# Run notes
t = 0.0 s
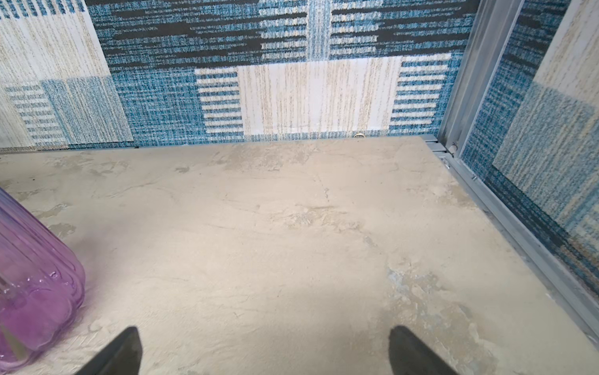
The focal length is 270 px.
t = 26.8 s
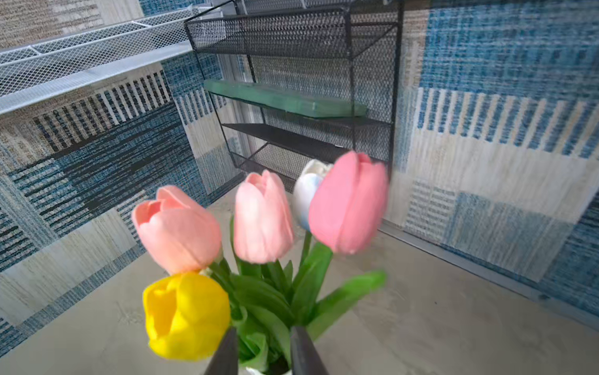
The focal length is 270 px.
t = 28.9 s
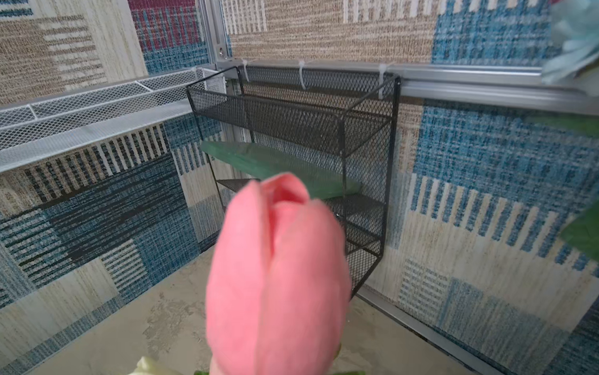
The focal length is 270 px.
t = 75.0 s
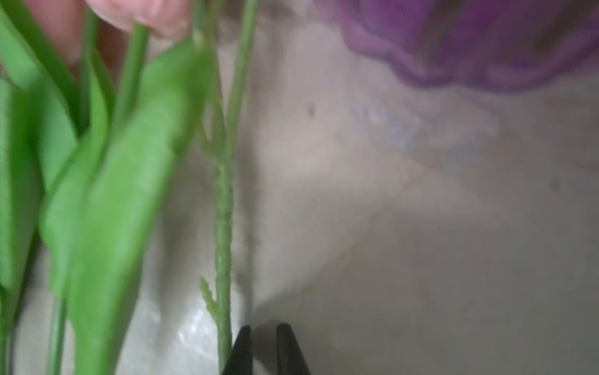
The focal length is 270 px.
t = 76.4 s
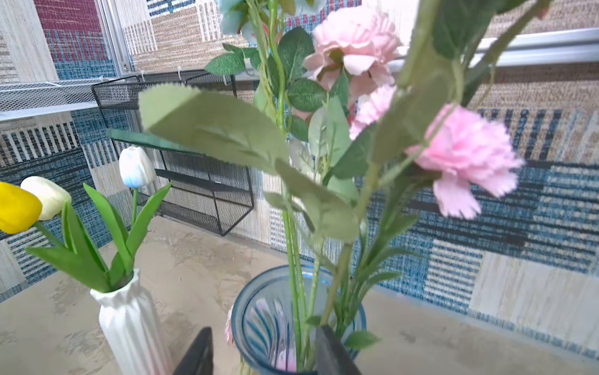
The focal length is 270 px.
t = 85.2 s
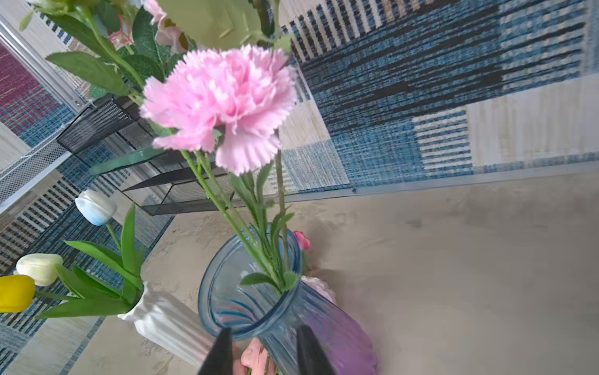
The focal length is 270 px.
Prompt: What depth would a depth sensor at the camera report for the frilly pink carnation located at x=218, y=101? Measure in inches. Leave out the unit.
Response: 4.1

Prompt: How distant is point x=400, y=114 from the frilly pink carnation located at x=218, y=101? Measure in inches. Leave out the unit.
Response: 16.4

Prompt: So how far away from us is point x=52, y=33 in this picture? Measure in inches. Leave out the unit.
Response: 21.4

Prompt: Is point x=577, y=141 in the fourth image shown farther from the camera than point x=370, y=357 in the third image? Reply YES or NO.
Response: NO

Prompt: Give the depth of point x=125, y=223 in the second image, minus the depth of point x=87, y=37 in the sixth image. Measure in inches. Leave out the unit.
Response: 15.0

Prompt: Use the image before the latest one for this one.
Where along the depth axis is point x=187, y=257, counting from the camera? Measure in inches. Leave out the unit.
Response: 24.6

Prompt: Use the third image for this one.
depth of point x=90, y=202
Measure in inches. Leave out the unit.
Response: 18.6

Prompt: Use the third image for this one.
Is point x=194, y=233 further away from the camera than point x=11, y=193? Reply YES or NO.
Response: YES

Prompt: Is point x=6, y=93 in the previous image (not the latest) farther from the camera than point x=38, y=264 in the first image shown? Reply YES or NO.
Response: YES

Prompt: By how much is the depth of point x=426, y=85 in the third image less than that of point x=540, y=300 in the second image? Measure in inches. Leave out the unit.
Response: 4.2

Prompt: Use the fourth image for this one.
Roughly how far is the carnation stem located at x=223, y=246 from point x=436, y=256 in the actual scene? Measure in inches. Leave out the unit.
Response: 2.9

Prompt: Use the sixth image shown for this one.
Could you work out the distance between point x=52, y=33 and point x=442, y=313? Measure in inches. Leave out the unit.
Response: 35.2

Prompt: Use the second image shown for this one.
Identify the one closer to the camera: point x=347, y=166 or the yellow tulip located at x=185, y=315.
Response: yellow tulip located at x=185, y=315

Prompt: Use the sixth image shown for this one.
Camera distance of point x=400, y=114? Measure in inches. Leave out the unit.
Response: 18.4

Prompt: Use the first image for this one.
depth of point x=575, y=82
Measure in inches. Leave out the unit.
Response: 12.8

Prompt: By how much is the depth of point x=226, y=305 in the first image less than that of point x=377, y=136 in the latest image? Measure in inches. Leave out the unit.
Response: 10.8

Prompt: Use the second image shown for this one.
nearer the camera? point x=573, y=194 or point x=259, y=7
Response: point x=573, y=194

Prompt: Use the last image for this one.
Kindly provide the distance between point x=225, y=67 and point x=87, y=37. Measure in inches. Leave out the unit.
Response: 6.2

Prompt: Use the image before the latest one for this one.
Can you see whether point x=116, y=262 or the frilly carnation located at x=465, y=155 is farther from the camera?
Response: point x=116, y=262

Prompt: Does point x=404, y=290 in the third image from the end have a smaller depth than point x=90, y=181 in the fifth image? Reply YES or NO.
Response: YES

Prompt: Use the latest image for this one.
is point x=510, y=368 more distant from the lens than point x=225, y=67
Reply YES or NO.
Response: YES

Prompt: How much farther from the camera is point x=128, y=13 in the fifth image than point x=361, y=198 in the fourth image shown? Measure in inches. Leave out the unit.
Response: 20.8

